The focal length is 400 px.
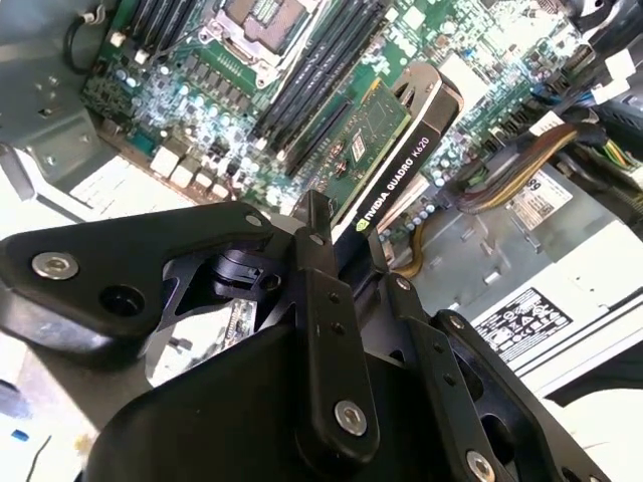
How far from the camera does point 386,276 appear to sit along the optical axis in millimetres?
125

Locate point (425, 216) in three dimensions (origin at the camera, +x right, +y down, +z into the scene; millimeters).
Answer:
(103, -24, 391)

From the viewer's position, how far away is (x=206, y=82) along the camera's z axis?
337mm

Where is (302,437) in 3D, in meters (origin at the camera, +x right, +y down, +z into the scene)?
(-0.003, 0.031, 0.063)

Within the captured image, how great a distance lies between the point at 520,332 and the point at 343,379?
0.866ft

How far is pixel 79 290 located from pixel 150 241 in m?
0.020

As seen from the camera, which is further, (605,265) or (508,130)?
(508,130)

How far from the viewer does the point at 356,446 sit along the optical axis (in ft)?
0.201

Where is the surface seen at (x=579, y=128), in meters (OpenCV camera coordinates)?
(0.189, -0.082, 0.287)

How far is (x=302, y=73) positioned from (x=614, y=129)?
25.0cm

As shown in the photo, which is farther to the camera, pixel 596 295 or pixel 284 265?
pixel 596 295

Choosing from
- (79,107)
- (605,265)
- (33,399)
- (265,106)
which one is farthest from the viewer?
(265,106)

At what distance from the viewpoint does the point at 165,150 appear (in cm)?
34.2

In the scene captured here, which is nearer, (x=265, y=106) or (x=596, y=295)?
(x=596, y=295)

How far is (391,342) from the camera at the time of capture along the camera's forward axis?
0.334 ft

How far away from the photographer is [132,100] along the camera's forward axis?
1.141 ft

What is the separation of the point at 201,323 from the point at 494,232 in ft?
1.194

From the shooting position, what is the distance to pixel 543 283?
267 millimetres

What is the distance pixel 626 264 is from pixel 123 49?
1.340 ft

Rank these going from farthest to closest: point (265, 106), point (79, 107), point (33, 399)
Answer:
point (265, 106) → point (79, 107) → point (33, 399)

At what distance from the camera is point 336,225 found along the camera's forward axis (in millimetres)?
145

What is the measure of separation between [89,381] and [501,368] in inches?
3.74

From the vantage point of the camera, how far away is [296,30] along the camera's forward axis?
31.4 centimetres
